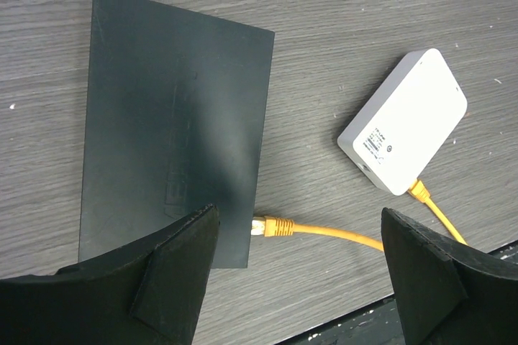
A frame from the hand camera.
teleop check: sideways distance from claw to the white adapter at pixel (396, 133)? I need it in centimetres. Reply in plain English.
The left-right offset of the white adapter at pixel (396, 133) with respect to the end effector is 7.2 cm right.
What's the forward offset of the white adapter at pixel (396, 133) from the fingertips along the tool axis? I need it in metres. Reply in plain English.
The gripper's remaining advance to be level with the white adapter at pixel (396, 133) is 0.092 m.
